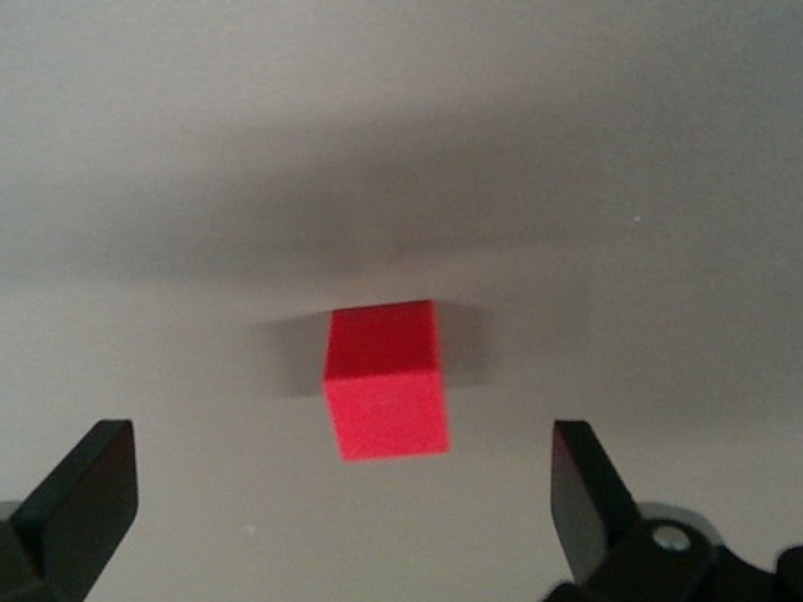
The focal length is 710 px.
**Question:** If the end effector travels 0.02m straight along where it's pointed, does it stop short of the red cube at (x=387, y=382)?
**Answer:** Yes

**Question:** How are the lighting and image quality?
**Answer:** Dim, slightly soft and grainy

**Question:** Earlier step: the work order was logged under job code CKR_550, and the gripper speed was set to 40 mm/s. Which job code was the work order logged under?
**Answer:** CKR_550

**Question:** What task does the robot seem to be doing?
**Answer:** It seems to be lining up its open gripper to pick up a block.

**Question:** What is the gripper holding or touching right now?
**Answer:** Nothing; its jaws are open

